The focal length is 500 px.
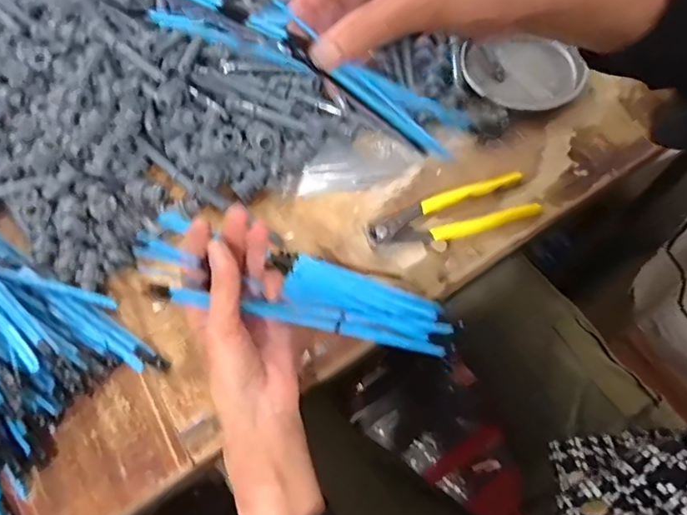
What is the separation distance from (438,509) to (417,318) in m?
0.204

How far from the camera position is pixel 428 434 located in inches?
45.56

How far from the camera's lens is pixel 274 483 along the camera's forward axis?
0.338 meters

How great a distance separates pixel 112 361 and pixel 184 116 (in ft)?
0.764

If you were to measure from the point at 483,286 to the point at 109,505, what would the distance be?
391 millimetres

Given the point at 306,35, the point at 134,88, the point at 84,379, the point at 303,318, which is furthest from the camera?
the point at 134,88

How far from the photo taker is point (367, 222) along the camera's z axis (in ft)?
1.578

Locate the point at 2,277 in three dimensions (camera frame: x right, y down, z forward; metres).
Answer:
(-0.297, 0.017, 0.442)

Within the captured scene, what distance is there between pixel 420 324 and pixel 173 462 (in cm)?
22.9

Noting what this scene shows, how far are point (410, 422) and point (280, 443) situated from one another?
2.896 ft

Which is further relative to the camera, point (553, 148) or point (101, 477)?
point (553, 148)

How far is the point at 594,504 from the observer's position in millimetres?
302

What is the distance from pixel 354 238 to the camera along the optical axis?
18.98 inches

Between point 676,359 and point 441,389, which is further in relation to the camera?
point 441,389

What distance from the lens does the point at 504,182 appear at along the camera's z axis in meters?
0.485

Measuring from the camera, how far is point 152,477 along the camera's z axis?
1.324 ft

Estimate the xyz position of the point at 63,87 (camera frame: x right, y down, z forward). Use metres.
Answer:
(-0.282, -0.172, 0.503)

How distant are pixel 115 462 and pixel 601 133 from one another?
54.4 centimetres

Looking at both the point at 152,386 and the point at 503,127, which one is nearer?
the point at 152,386

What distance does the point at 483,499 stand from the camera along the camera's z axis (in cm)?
71.6

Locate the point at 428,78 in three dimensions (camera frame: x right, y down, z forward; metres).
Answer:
(0.090, -0.191, 0.530)

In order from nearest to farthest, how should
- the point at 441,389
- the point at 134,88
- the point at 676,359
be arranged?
1. the point at 134,88
2. the point at 676,359
3. the point at 441,389

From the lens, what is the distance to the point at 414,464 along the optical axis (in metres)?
1.107
